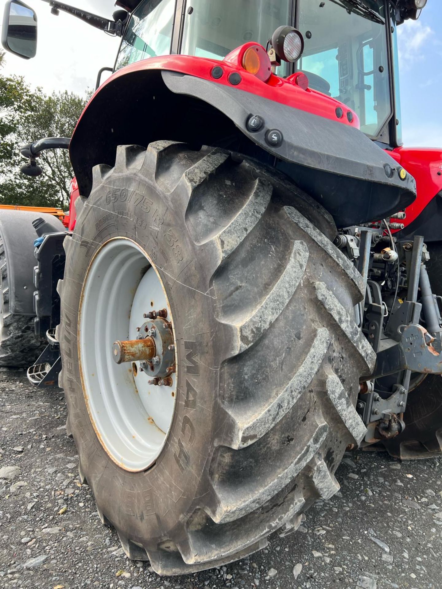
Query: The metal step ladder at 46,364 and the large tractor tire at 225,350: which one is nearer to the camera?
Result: Going with the large tractor tire.
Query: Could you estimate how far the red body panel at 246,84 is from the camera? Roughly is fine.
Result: 234 cm, roughly.
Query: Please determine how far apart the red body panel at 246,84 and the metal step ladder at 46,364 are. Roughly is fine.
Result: The distance is about 289 cm.
